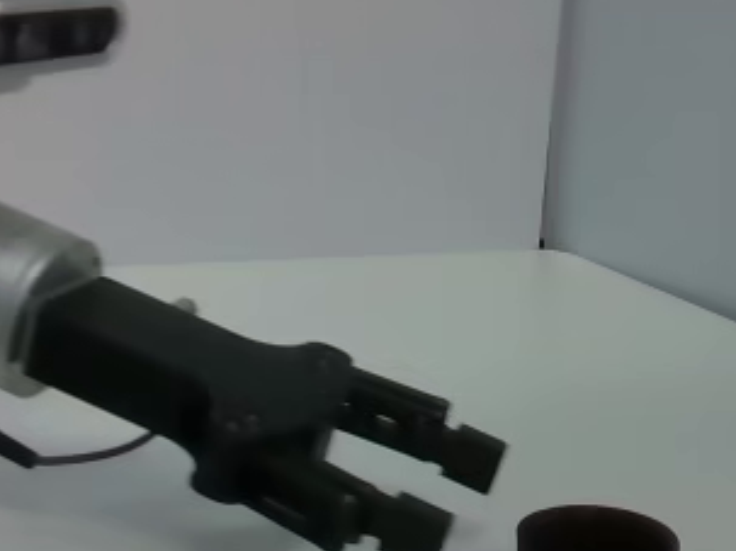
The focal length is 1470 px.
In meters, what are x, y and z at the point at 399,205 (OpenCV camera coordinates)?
(0.021, -0.046, 0.964)

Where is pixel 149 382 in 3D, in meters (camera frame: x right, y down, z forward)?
(-0.066, 0.033, 0.451)

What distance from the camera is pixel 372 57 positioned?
3.056 feet

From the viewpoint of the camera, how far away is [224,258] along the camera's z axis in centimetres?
92.2

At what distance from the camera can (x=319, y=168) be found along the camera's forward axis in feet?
3.07

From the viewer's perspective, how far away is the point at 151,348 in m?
0.45

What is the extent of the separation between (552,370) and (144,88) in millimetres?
309

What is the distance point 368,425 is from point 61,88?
0.43 meters

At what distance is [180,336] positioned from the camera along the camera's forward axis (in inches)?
18.15

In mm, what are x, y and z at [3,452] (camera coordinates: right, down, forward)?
(-133, 65, 545)

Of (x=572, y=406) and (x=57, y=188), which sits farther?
(x=57, y=188)

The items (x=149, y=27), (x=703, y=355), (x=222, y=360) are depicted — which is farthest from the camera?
(x=149, y=27)

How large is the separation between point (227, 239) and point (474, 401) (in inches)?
11.66

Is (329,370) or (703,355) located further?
(703,355)

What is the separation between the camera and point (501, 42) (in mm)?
967

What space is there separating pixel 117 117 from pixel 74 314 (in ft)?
1.40

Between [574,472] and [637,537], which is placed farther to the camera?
[574,472]

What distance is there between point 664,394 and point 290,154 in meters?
0.33

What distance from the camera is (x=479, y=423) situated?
63.8 cm

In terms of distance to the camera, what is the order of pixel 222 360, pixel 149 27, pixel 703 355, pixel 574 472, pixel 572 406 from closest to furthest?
pixel 222 360, pixel 574 472, pixel 572 406, pixel 703 355, pixel 149 27

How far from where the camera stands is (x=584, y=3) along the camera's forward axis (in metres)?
0.97

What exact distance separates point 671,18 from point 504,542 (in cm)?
46.9

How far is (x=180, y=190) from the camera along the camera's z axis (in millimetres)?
901
